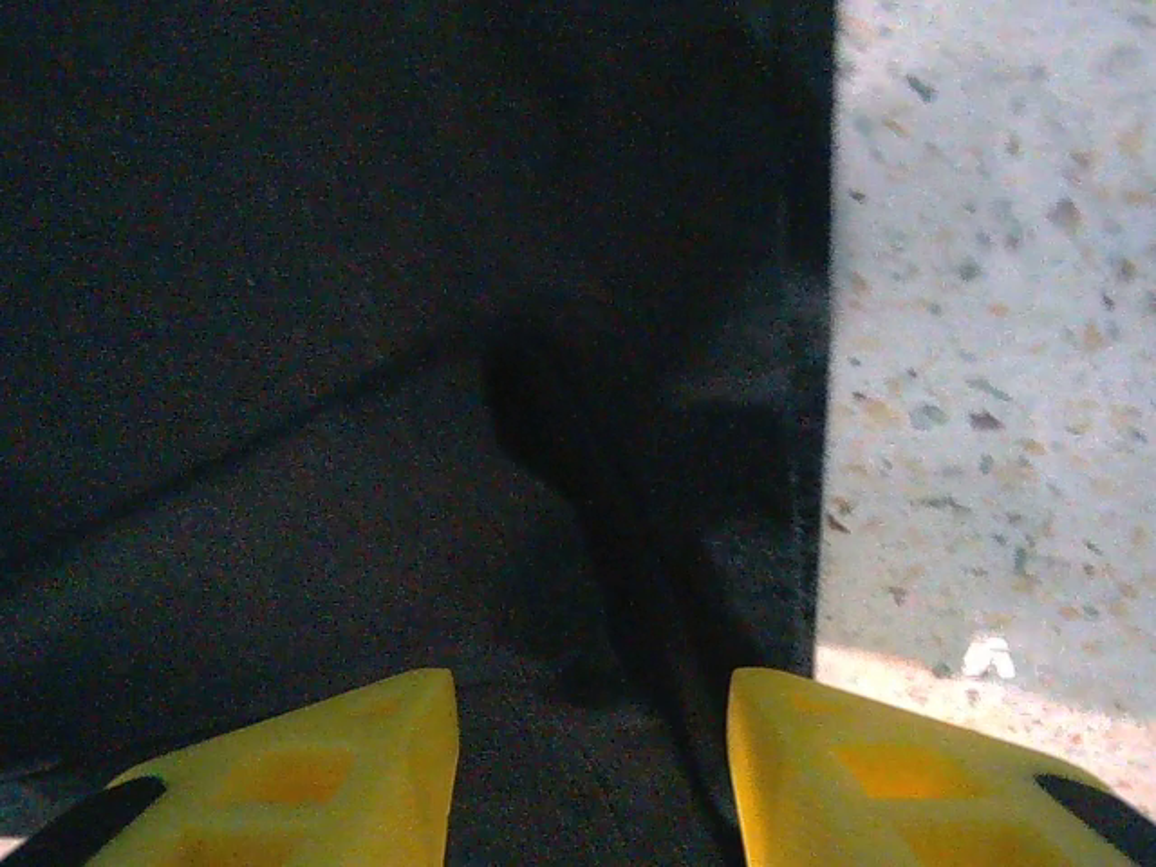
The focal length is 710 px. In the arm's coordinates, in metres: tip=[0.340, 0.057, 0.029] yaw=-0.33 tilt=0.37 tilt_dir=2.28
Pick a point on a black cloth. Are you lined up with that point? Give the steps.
Black cloth: at (363, 271)
Where the gripper would land: (628, 632)
Error right in the image ≈ -0.041 m
Error up in the image ≈ 0.055 m
Image right, in the arm's axes = (cos(yaw), sin(yaw)) = (cos(-0.33), sin(-0.33)) = (0.946, -0.324)
Image up, in the arm's axes = (-sin(yaw), cos(yaw)) = (0.324, 0.946)
Move = error right · image right + error up · image up = -0.041 · (0.946, -0.324) + 0.055 · (0.324, 0.946) = (-0.021, 0.065) m
New position = tip + move = (0.340, 0.057) + (-0.021, 0.065) = (0.319, 0.122) m
Distance to move = √((-0.021)² + 0.065²) = 0.068 m
Lined up (within 0.02 m)? 0.068 ≥ 0.02, so no
